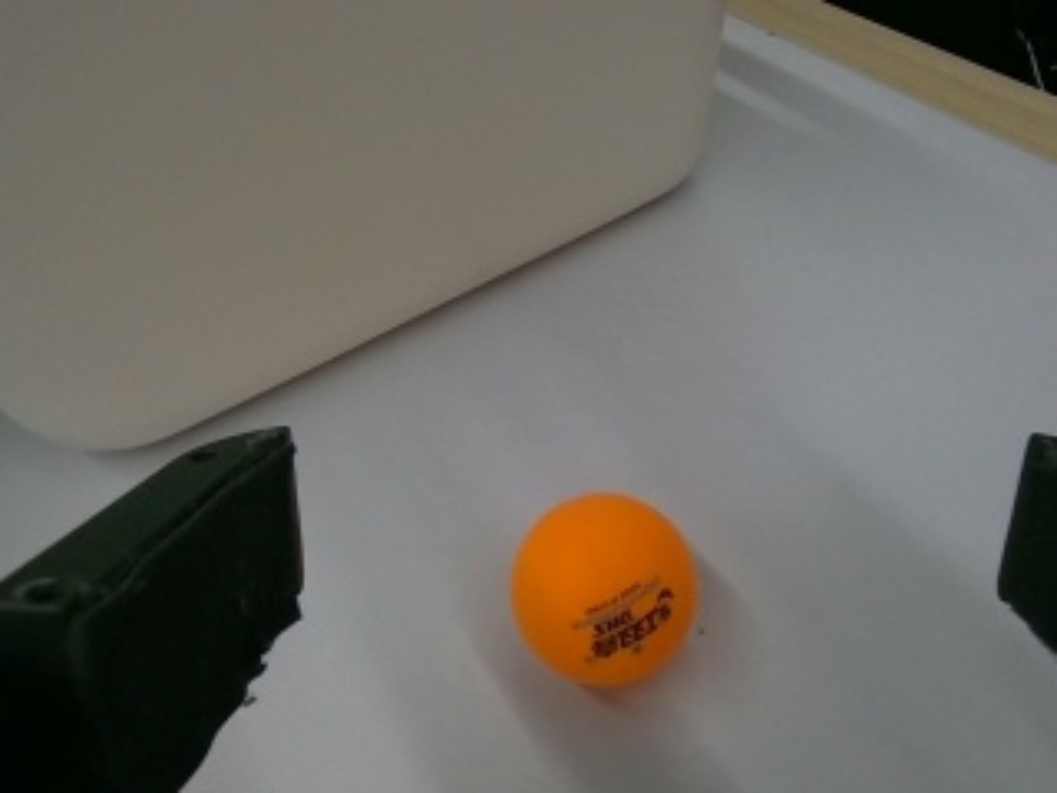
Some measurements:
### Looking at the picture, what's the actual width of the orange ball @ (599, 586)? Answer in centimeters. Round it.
4 cm

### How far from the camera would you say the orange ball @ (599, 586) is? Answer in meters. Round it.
0.14 m

